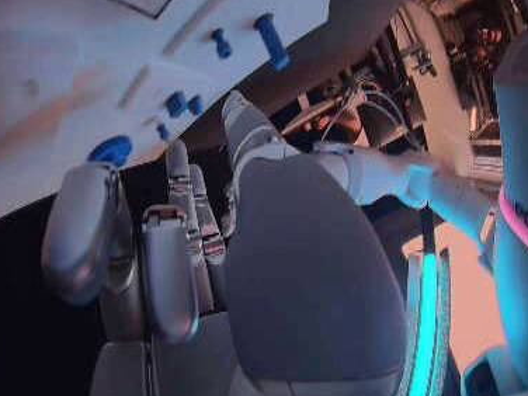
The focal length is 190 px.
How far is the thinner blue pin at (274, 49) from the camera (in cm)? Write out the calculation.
True size: about 4.6 cm
Edge pixels: (262, 16), (282, 67)
Size in pixels = sqrt((282 - 262)^2 + (67 - 16)^2) = 55 px
Distance = focal length * true size / size in pixels = 190 * 4.6 / 55 = 15.9 cm
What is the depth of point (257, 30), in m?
0.160
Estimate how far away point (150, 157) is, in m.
0.360
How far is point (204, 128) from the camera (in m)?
0.411
